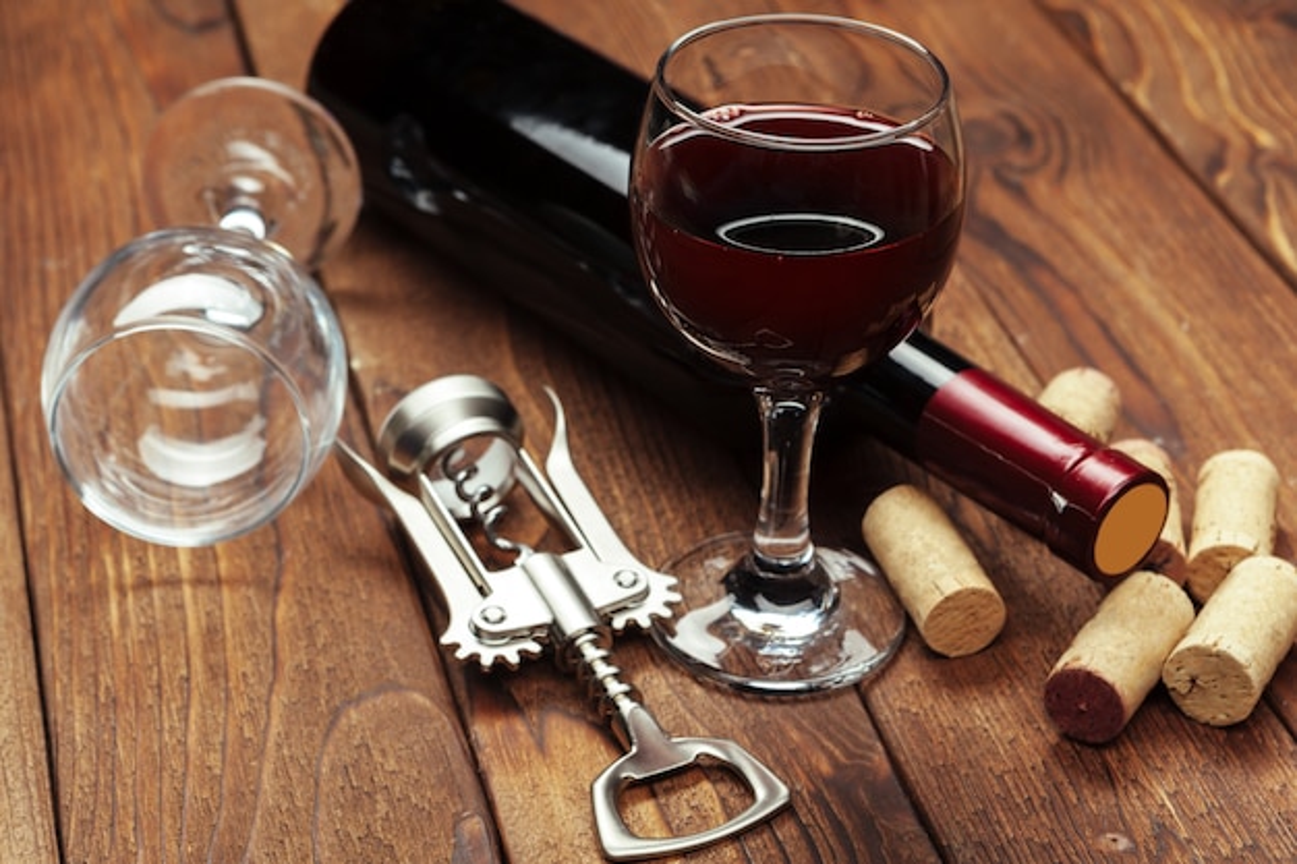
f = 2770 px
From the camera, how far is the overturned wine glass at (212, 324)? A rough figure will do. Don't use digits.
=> sixty-five centimetres
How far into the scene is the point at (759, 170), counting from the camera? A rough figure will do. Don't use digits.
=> fifty-seven centimetres
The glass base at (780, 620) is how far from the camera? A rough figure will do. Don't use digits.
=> sixty-five centimetres
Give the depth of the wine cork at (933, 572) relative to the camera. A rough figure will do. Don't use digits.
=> sixty-five centimetres
